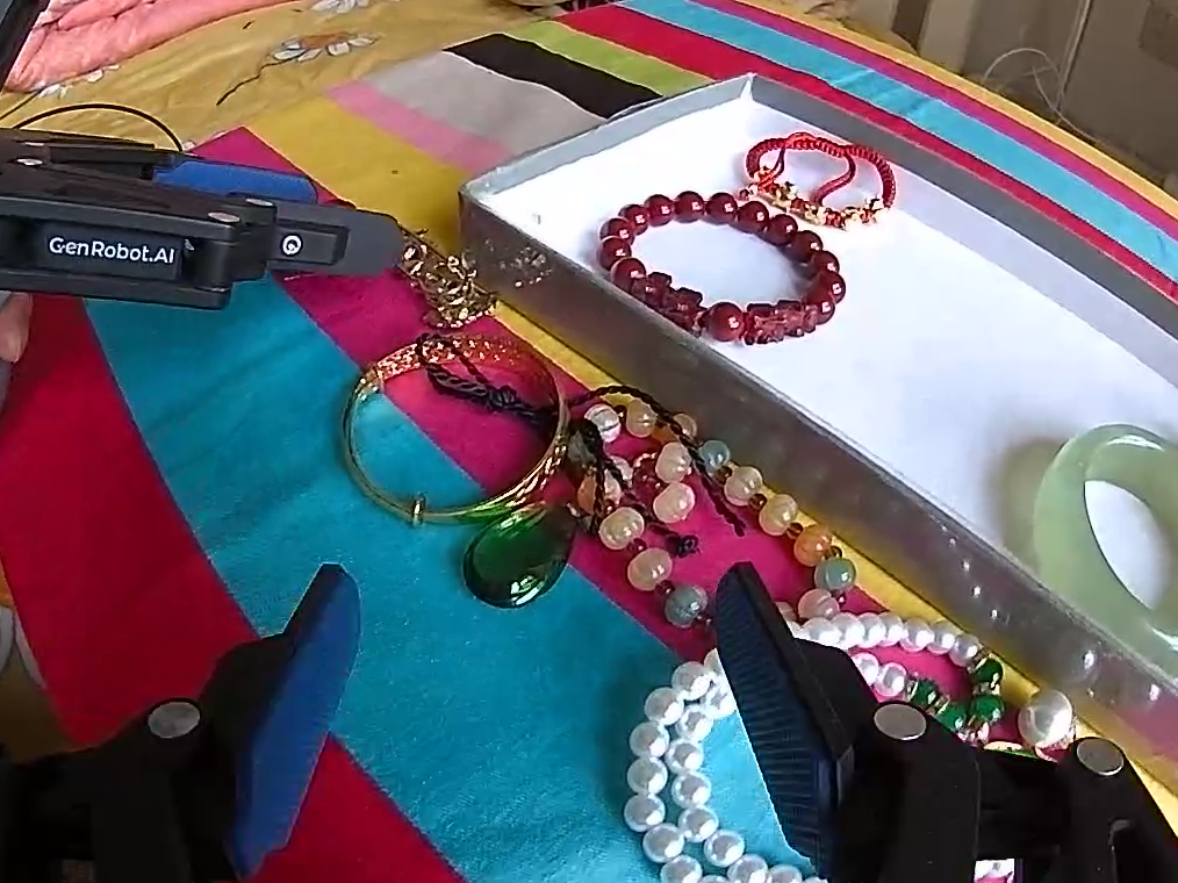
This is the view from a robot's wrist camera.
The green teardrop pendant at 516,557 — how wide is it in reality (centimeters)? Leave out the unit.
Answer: 2.0
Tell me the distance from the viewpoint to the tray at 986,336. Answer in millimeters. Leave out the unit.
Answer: 214
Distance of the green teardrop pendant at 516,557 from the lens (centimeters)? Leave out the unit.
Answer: 15.7
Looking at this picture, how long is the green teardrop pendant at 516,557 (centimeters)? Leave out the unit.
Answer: 3.0
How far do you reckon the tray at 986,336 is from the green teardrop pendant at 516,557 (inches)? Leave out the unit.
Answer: 7.1
